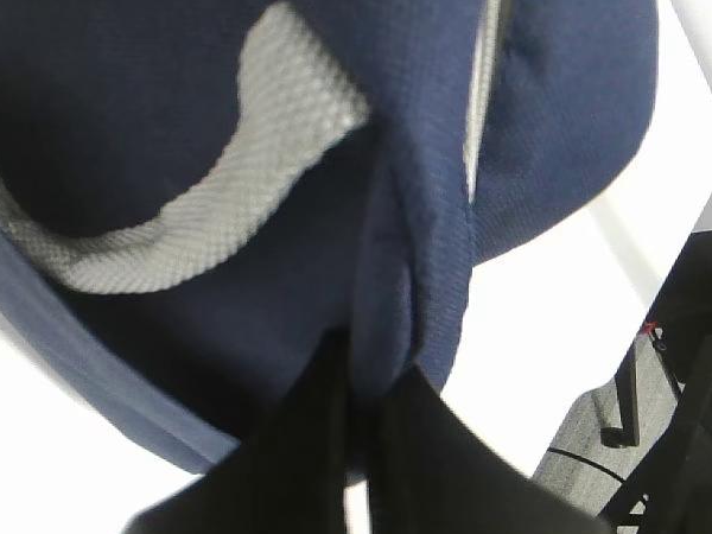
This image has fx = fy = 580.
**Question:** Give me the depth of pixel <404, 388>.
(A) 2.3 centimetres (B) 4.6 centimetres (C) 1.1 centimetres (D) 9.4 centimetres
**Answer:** (D) 9.4 centimetres

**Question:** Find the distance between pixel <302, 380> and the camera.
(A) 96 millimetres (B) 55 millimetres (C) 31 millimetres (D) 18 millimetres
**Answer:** (A) 96 millimetres

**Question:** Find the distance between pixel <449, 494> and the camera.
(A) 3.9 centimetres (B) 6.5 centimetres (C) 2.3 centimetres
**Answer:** (B) 6.5 centimetres

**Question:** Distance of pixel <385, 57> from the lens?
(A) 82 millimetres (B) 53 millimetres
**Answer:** (A) 82 millimetres

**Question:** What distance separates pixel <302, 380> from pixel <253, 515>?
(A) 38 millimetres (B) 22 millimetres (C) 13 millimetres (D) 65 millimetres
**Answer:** (A) 38 millimetres

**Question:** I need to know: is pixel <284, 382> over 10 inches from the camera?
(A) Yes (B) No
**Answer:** (B) No

